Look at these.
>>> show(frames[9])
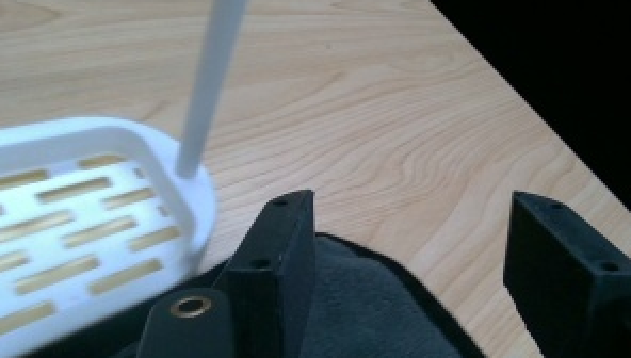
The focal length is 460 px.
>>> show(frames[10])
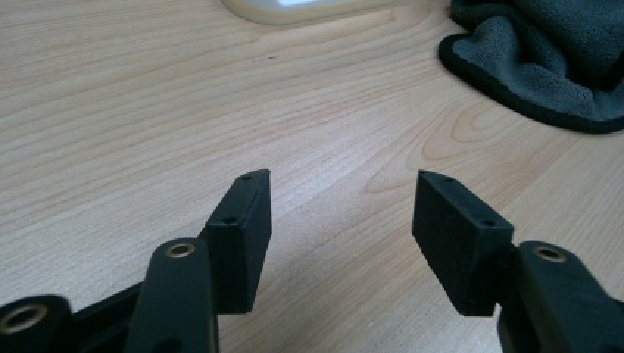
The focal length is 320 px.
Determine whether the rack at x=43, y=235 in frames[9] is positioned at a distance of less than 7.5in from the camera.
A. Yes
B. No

A.

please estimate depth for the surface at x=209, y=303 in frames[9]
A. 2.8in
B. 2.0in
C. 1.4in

A.

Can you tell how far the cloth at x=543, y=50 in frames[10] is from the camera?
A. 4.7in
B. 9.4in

B.

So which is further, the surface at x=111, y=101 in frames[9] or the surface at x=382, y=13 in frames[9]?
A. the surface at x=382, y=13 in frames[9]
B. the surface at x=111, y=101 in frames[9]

A.

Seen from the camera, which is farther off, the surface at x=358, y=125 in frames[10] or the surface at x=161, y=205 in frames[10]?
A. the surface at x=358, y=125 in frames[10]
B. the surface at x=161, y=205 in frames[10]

A.

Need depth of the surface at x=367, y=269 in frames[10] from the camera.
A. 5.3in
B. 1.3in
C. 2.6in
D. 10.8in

A.

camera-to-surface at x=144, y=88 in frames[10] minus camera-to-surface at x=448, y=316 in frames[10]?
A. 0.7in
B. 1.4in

B.

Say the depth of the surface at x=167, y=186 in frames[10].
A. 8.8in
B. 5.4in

B.

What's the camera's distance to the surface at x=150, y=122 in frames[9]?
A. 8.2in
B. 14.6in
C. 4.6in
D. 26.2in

A.

